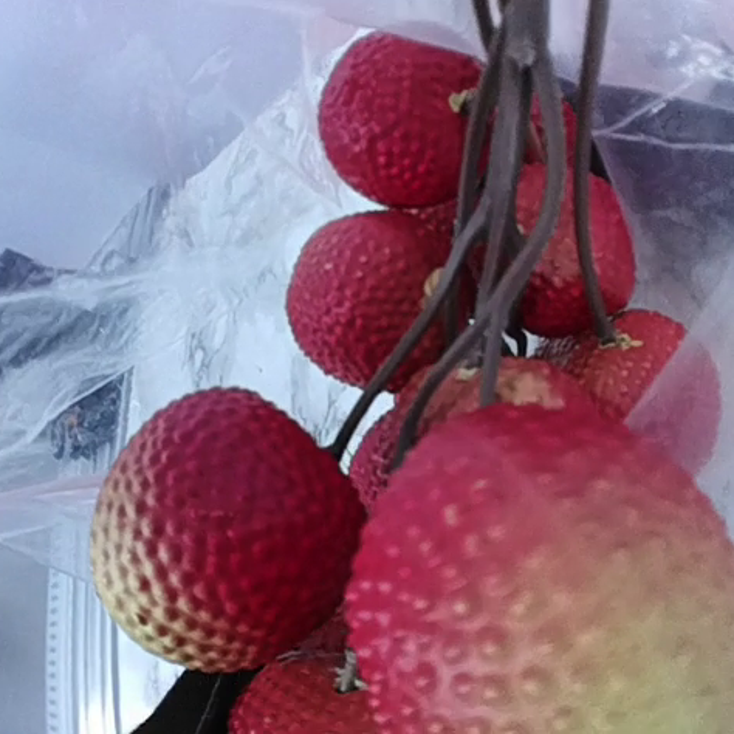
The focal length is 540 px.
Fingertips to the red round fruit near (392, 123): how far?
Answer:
The straight-line distance between the gripper tips and the red round fruit near (392, 123) is 9.5 cm.
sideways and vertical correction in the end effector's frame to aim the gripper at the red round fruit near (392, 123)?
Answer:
To line the gripper up with the red round fruit near (392, 123) in its own frame, it should move 0.9 cm to the right and 8.6 cm up.
